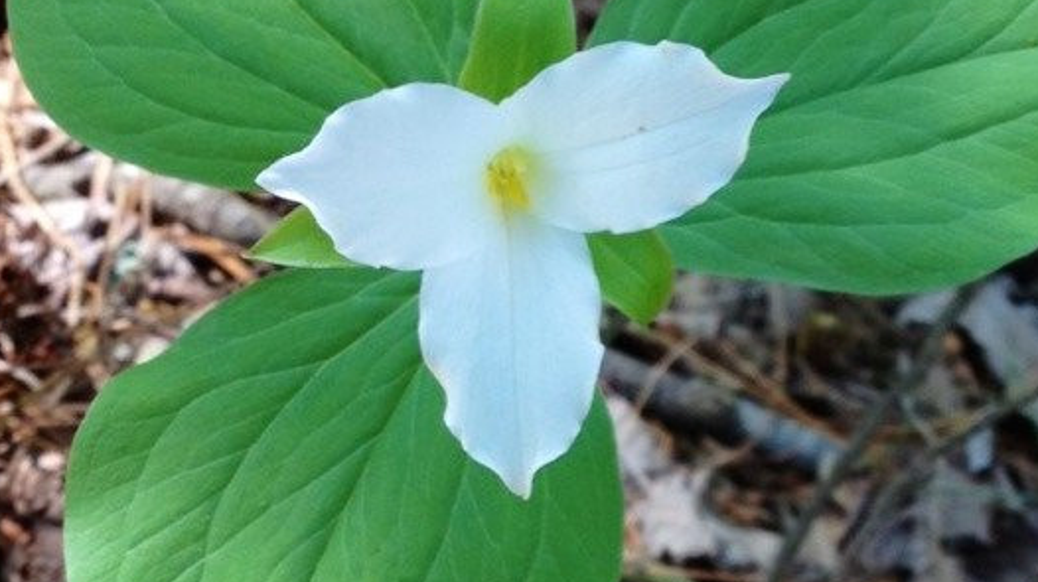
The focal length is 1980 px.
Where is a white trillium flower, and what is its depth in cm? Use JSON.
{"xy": [523, 218], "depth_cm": 34.5}
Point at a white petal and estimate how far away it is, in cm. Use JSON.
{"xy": [634, 133], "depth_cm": 33.5}
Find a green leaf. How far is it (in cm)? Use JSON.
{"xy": [912, 56], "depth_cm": 38.3}
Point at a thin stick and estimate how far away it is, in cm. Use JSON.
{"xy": [857, 448], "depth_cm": 49.7}
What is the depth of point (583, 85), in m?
0.332
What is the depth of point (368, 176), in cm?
32.2
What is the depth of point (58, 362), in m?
0.490
